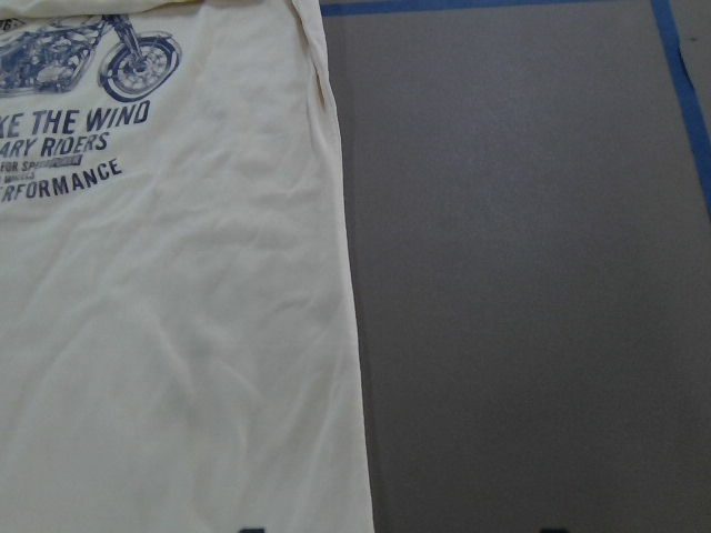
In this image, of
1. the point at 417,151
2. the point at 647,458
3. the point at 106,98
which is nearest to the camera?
the point at 647,458

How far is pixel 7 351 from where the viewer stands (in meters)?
0.241

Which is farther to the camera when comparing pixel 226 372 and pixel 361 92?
pixel 361 92

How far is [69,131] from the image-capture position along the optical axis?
291 millimetres

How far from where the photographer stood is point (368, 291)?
0.241 m

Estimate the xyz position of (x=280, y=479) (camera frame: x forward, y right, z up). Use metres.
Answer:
(0.209, -0.031, -0.087)

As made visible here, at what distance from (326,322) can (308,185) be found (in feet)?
0.244

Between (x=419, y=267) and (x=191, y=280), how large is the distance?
0.110 metres

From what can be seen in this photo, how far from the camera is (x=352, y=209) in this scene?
10.18 inches

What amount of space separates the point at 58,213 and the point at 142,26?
0.135m

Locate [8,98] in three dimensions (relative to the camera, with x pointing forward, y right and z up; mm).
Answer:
(302, -206, 99)

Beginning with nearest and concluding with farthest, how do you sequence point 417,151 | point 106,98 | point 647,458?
point 647,458 → point 417,151 → point 106,98

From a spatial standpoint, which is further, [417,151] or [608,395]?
[417,151]

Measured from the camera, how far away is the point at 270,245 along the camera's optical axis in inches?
9.98

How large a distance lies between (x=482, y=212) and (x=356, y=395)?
0.107 metres

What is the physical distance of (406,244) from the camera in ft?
0.814

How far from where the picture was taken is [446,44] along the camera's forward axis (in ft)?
0.972

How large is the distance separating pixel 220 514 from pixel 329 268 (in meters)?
0.114

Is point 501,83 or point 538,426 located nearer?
point 538,426

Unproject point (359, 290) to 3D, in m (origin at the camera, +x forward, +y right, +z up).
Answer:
(0.241, 0.001, -0.012)

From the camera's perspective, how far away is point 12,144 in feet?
0.944

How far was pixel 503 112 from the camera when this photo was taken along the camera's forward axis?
27.4 centimetres

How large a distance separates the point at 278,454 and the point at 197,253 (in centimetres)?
10.5
